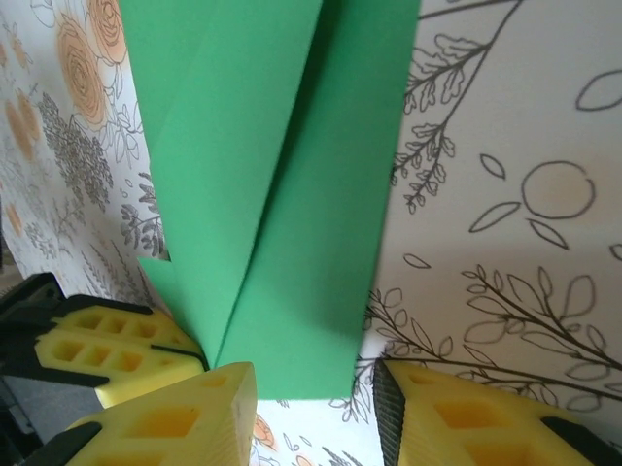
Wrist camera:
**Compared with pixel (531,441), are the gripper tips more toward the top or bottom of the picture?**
Top.

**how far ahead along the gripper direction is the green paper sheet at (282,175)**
1.8cm.

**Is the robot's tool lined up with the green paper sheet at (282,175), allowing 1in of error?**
Nope.

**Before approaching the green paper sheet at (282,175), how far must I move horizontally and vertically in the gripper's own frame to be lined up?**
0.9cm to the left and 4.6cm up.

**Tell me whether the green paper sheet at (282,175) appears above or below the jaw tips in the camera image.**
Above.

